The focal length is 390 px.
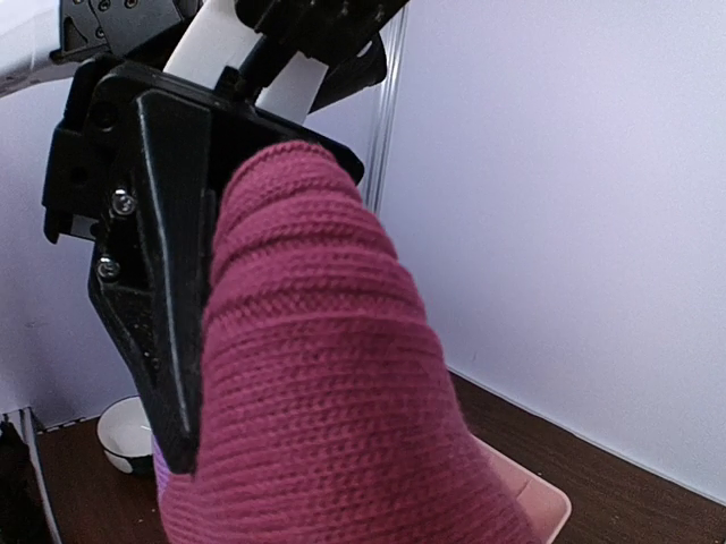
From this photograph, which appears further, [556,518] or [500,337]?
[500,337]

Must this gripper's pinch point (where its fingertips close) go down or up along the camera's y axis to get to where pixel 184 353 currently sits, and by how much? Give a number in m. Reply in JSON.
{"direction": "up", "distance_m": 0.042}

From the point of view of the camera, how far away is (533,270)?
628 millimetres

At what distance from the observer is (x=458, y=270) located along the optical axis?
73.3 cm

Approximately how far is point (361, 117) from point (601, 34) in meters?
0.492

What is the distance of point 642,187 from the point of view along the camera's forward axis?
482 millimetres

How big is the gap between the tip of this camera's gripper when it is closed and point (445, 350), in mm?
707

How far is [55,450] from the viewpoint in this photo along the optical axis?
0.367 metres

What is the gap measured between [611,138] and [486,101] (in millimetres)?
240

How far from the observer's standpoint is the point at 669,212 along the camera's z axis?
457mm

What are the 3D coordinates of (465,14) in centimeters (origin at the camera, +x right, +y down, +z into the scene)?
(18.8, -49.7, 61.8)

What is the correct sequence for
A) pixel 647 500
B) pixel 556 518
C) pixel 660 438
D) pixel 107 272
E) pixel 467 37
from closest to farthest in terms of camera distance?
pixel 107 272 → pixel 556 518 → pixel 647 500 → pixel 660 438 → pixel 467 37

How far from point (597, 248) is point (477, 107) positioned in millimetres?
333

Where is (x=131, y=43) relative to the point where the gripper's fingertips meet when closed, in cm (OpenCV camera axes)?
(-10.2, -15.0, 2.9)

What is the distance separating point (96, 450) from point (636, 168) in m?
0.893

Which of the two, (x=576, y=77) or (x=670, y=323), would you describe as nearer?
(x=670, y=323)

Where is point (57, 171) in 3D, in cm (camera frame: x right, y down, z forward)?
(-8.8, -2.8, 8.2)

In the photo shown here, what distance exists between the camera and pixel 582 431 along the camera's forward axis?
58.2 cm

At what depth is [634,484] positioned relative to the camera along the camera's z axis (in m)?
0.454

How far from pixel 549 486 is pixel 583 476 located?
179 millimetres

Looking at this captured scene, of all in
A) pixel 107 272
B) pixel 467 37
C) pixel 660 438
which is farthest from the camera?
pixel 467 37

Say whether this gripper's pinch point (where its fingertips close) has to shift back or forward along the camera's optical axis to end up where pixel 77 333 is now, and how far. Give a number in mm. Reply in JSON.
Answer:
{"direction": "forward", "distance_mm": 366}

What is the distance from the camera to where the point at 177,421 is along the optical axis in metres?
0.049

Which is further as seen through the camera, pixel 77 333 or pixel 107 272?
pixel 77 333

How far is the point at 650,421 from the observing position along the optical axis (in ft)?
1.628

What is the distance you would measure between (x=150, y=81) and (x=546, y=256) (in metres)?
0.643

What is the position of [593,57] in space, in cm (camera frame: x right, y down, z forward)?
(36.8, -34.7, 48.7)
